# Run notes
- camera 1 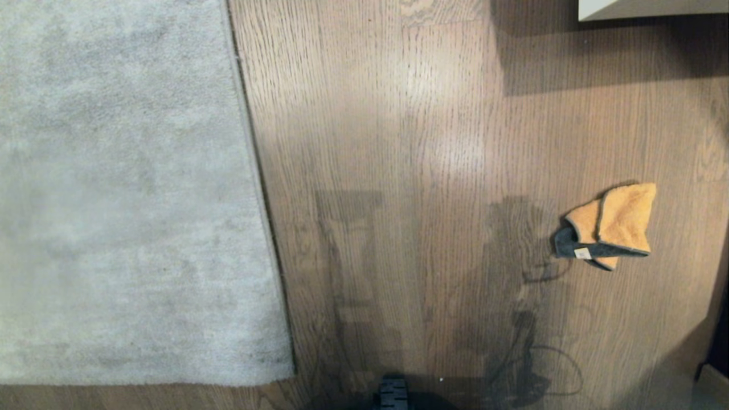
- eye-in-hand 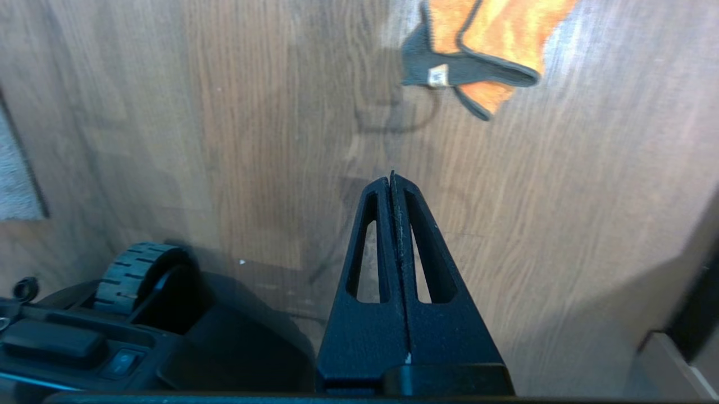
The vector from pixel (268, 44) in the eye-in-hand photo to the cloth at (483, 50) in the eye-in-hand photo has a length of 225 millimetres.
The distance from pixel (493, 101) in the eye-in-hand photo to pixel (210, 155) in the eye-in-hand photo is 344 millimetres.
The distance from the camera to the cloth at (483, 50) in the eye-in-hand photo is 319 millimetres.
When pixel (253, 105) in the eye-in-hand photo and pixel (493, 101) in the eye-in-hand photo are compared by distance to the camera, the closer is pixel (493, 101) in the eye-in-hand photo.
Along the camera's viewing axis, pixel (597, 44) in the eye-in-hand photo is 350 millimetres out.
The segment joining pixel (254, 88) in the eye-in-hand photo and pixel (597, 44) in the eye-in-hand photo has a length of 363 millimetres.
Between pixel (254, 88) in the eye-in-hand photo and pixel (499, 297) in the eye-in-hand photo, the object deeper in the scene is pixel (499, 297) in the eye-in-hand photo.
